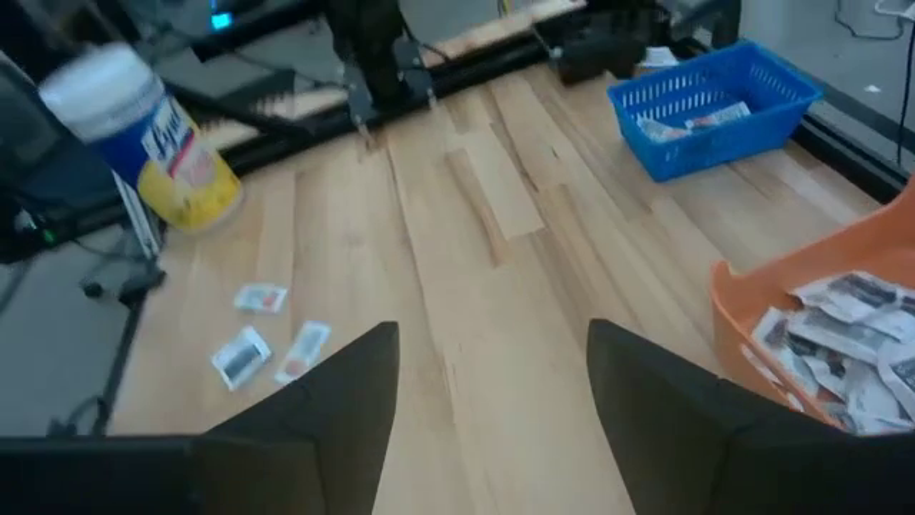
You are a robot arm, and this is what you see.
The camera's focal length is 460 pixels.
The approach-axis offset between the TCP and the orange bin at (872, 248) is 21.9 cm.
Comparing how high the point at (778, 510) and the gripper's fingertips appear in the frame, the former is lower.
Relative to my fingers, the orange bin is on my right.
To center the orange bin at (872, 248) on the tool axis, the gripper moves 29.4 cm right and 5.3 cm down.
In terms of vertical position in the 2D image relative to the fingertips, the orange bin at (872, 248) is further up.
